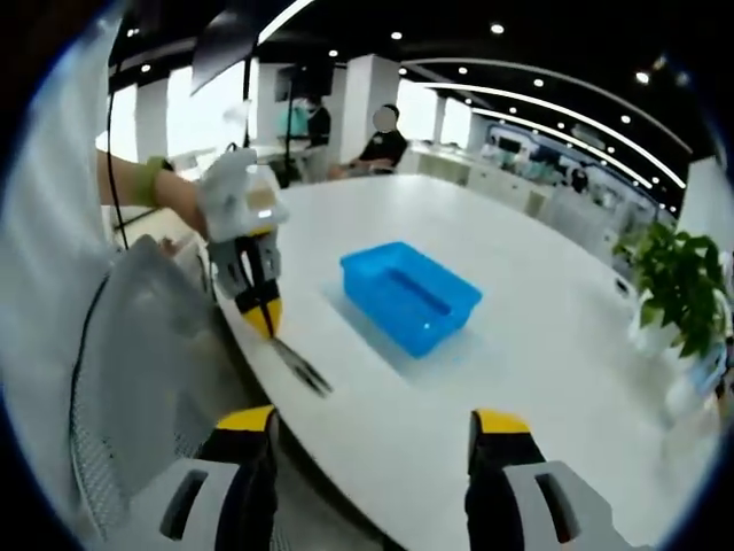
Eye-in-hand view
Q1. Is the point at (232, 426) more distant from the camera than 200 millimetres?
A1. no

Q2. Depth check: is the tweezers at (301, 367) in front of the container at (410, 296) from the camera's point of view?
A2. yes

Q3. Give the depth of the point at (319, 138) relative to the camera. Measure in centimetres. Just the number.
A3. 197.5

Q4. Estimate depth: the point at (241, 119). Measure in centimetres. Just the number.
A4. 60.1

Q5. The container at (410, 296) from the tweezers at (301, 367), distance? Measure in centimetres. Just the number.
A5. 19.3

